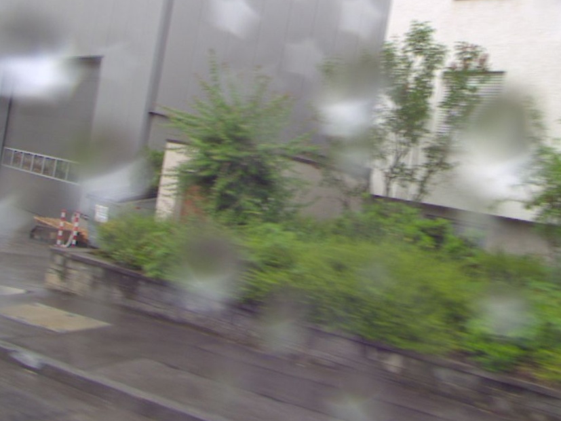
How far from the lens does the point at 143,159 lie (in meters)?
16.5

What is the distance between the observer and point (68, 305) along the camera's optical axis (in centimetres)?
815

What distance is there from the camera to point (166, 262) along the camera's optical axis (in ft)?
25.8

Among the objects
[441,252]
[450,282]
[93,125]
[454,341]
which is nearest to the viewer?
[454,341]

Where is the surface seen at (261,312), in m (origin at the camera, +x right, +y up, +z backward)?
(-0.19, -0.99, -6.79)

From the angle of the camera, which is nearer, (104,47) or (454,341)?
(454,341)

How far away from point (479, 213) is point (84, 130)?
44.2ft

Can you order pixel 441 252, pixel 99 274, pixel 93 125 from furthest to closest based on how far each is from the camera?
pixel 93 125, pixel 99 274, pixel 441 252

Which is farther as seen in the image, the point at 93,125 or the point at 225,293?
the point at 93,125

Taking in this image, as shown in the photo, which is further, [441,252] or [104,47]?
[104,47]

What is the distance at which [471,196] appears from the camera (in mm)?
11830

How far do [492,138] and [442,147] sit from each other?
1791 millimetres

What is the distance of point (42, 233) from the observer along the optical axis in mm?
16149

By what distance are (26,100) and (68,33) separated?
425 cm

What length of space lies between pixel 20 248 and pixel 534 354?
11.3m

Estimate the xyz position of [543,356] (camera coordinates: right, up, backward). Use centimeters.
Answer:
(222, -119, -555)

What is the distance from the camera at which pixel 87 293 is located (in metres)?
8.18

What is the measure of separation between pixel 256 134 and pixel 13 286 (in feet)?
12.0

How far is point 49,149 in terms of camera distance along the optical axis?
22818 millimetres

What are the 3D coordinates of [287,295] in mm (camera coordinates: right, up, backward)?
(79, -813, -6630)

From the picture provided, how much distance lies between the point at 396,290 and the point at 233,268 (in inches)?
74.0

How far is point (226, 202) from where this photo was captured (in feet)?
30.4

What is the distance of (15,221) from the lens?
1977 centimetres
